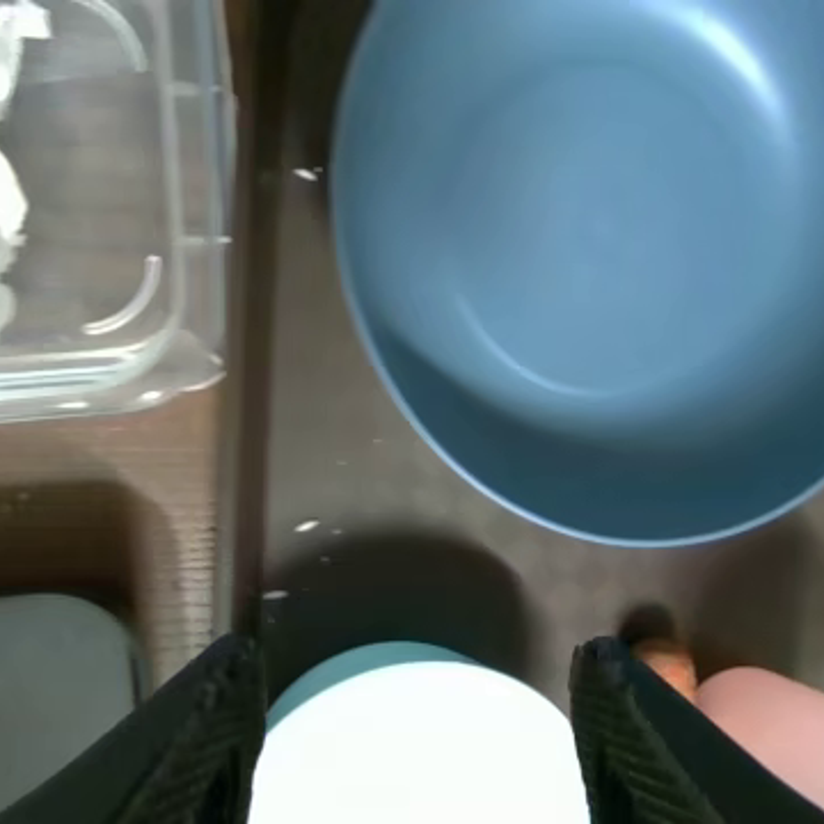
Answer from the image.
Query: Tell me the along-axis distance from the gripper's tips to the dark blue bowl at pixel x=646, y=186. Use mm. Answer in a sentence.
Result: Along the gripper's pointing direction, the dark blue bowl at pixel x=646, y=186 lies ahead of the fingertips by 202 millimeters.
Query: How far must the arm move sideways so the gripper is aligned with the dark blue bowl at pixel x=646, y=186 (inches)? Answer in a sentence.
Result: Measured left/right from the fingertips, the dark blue bowl at pixel x=646, y=186 sits 3.2 inches right.
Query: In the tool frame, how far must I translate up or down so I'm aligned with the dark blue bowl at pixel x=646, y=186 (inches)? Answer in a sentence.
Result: In the gripper frame, the vertical correction needed to align with the dark blue bowl at pixel x=646, y=186 is 1.1 inches up.
